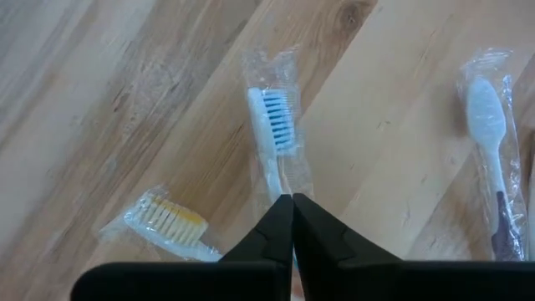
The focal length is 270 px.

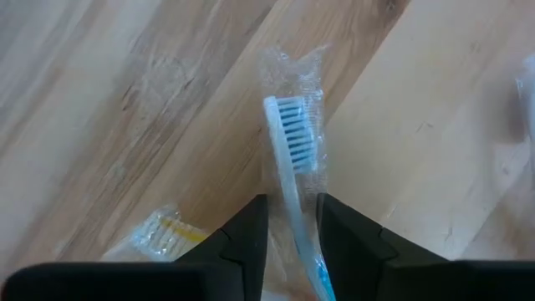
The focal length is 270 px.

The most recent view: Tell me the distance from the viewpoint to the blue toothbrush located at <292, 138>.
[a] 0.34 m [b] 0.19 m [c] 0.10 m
[c] 0.10 m
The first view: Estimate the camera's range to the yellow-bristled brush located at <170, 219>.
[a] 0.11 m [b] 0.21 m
[a] 0.11 m
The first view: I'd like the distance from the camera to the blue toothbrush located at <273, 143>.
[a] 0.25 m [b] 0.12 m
[b] 0.12 m
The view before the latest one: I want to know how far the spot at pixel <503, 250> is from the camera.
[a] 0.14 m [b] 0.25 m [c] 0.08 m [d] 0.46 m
[a] 0.14 m
